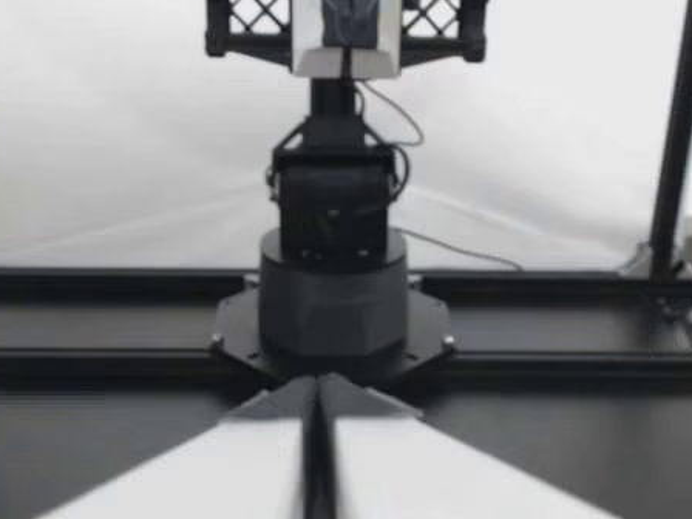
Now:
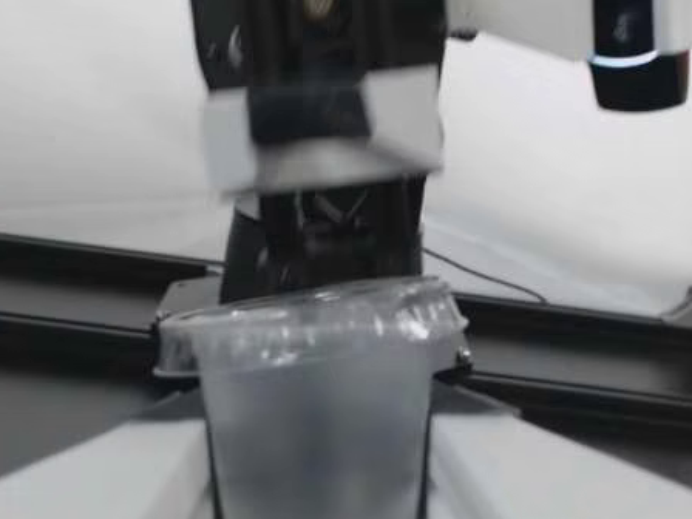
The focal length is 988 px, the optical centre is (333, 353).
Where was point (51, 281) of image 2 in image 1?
[124, 307]
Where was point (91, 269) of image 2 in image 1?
[153, 290]
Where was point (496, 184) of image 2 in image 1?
[476, 163]
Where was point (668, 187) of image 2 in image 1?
[616, 158]
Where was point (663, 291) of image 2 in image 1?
[622, 242]
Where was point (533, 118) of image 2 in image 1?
[500, 107]
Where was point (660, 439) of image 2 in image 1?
[603, 390]
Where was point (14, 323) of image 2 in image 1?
[108, 359]
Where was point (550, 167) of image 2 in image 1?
[519, 146]
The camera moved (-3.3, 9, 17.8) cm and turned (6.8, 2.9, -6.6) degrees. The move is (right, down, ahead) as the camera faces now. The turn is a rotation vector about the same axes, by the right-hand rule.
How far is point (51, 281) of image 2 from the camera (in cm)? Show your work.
Same point in image 1: (124, 307)
Lens distortion: small
Without the rotation = (124, 307) rotated by (-6.8, -2.9, 6.6) degrees = (71, 397)
Parallax in y = 397 - 281 = 116 px
Pixels from centre = 397 - 353 = 44 px
Depth = (focal length * move down - pixels from centre * move ahead) / parallax = (988 * 9 - 44 * 17.8) / 116 = (8892 - 783.2) / 116 = 8108.8 / 116 = 69.9 cm
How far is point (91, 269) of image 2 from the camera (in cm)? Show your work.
Same point in image 1: (153, 290)
Lens distortion: small
Without the rotation = (153, 290) rotated by (-6.8, -2.9, 6.6) degrees = (103, 384)
Parallax in y = 384 - 269 = 115 px
Pixels from centre = 384 - 353 = 31 px
Depth = (focal length * move down - pixels from centre * move ahead) / parallax = (988 * 9 - 31 * 17.8) / 115 = (8892 - 551.8) / 115 = 8340.2 / 115 = 72.5 cm
